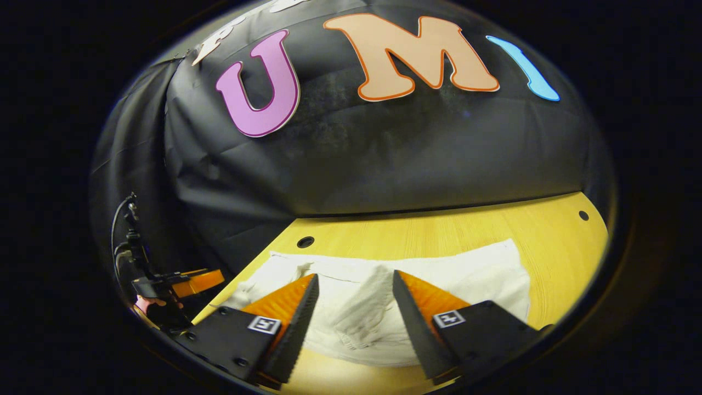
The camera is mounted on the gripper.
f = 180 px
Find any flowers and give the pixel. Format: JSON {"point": null}
